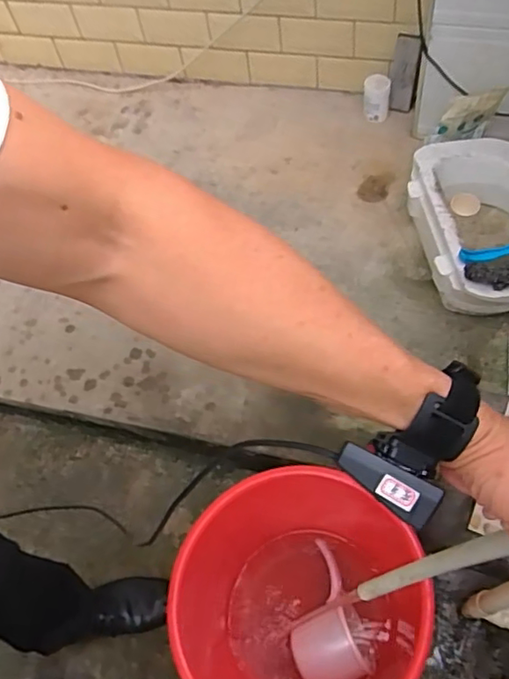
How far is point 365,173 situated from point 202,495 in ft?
3.110

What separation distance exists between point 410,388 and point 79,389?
3.604ft

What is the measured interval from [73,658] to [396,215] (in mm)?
1219

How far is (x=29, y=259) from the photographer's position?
276 mm

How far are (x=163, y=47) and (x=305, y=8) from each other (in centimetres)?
44.7

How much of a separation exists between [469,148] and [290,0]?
63.5 cm

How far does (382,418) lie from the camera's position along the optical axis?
34.4 cm

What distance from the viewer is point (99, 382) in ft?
4.356

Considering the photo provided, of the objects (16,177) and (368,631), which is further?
(368,631)

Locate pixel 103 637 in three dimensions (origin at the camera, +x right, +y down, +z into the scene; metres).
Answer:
(-0.283, 0.562, 1.104)

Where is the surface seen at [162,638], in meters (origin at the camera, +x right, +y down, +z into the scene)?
(-0.172, 0.562, 1.091)

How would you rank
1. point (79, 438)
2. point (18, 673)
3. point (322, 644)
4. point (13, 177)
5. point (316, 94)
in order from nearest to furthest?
point (13, 177) < point (322, 644) < point (18, 673) < point (79, 438) < point (316, 94)

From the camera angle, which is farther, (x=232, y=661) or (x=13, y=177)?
(x=232, y=661)

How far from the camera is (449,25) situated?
1.366m

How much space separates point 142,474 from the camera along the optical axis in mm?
1296

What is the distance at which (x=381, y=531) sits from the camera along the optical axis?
1.061 m

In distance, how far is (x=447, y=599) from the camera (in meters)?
1.083

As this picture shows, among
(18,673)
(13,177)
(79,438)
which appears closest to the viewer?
(13,177)

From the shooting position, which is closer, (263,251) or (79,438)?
(263,251)

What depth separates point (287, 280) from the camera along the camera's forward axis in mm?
316

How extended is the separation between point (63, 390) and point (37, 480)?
21.2 centimetres

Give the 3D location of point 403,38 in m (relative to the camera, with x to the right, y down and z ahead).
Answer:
(0.397, -0.795, 1.533)

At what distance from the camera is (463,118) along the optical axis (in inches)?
54.66
